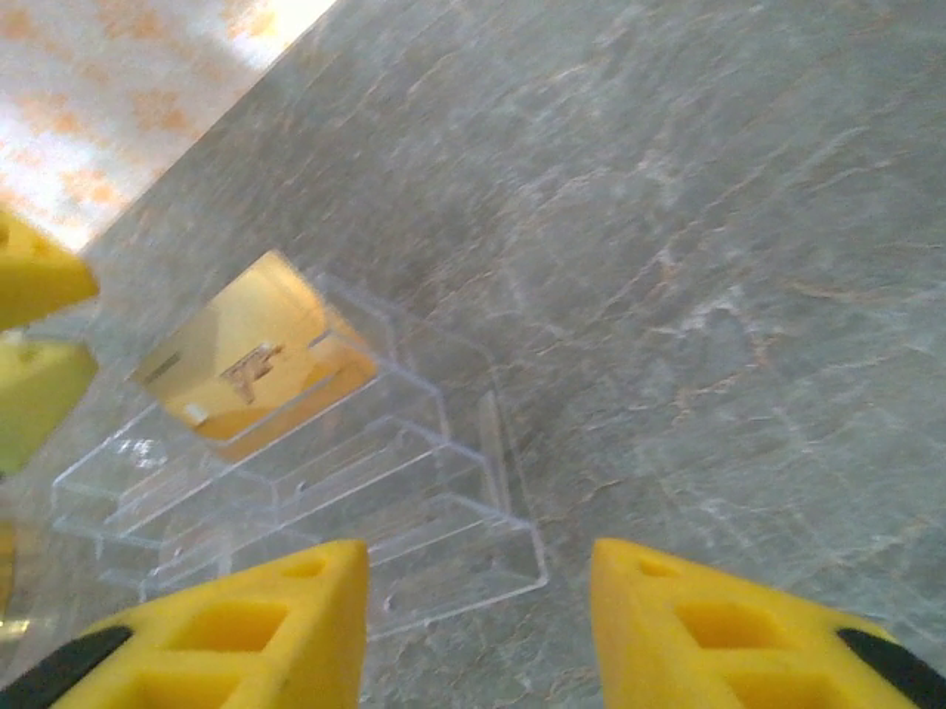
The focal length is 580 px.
Input: Identify whether the gold-yellow card is left or right of the gripper in the image. Tell me briefly.
Output: Left, I think.
Input: Tell me how much farther the gripper must advance to line up with the gold-yellow card. Tell me briefly.
Output: 11.8 cm forward.
